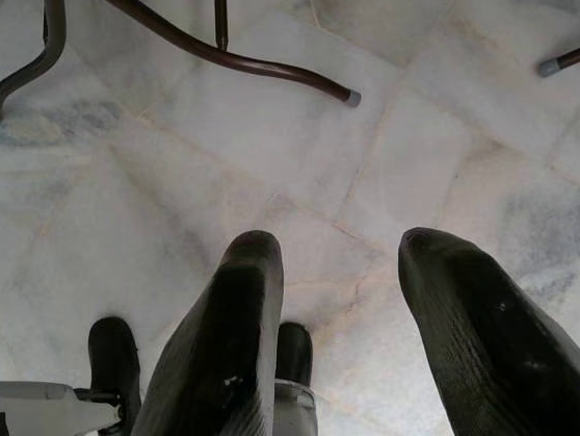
The surface at <513, 289> — depth?
9.4cm
In this image, is the surface at <149, 238> over 40cm away from the camera? (Y/N)
Y
What's the depth to the surface at <333, 6>?
74.2cm
What is the depth value of the surface at <129, 205>?
70.4cm
please estimate depth for the surface at <409, 108>
70.0cm
Quick one: depth of the surface at <342, 51>?
72.5cm
